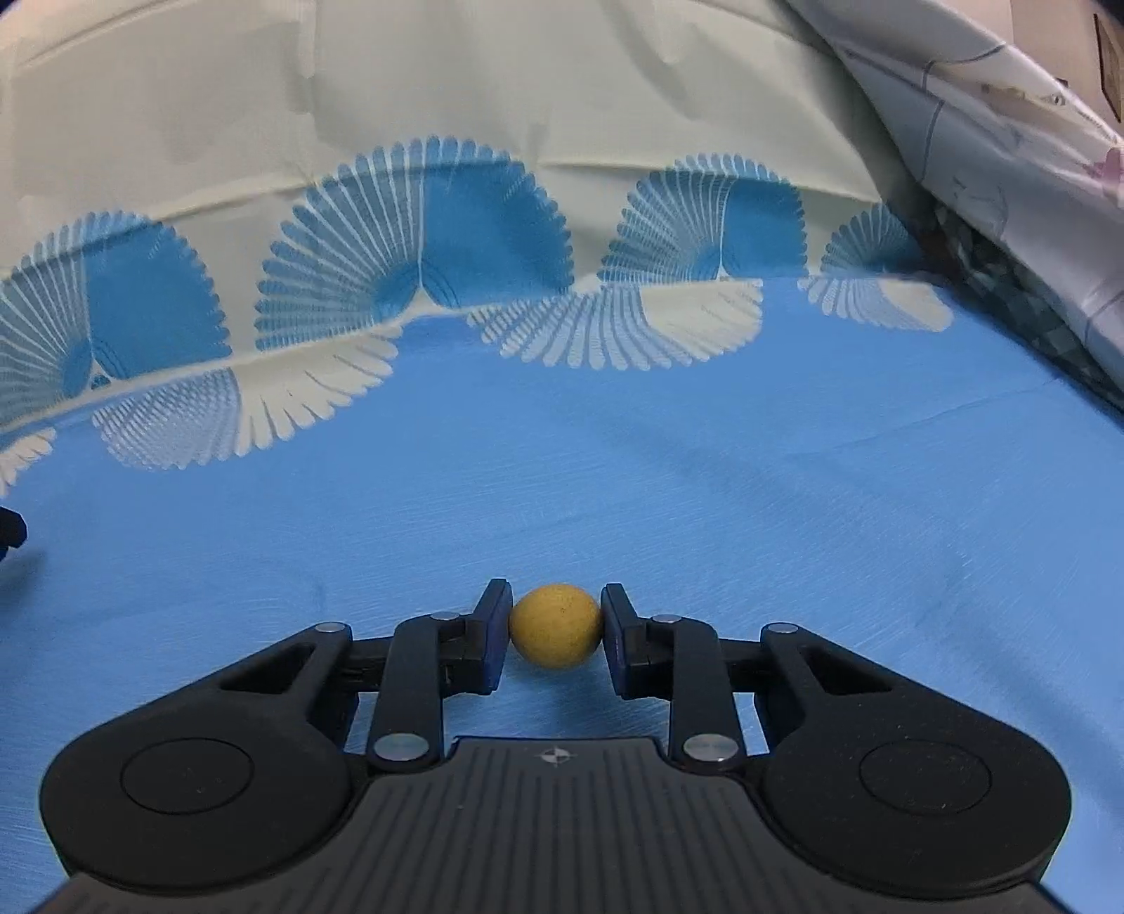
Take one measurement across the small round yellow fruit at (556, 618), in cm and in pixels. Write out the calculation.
True span ≈ 2.2 cm
Edges: (556, 583), (556, 669)
Apparent span = 669 − 583 = 86 px
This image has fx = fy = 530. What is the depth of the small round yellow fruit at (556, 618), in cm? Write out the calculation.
Depth = focal length × true span ÷ apparent span = 530 × 2.2 ÷ 86 = 13.6 cm
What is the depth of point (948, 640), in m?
0.152
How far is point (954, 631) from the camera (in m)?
0.155
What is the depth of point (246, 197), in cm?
31.3
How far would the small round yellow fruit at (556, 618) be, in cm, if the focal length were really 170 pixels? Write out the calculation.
Depth = focal length × true span ÷ apparent span = 170 × 2.2 ÷ 86 = 4.3 cm
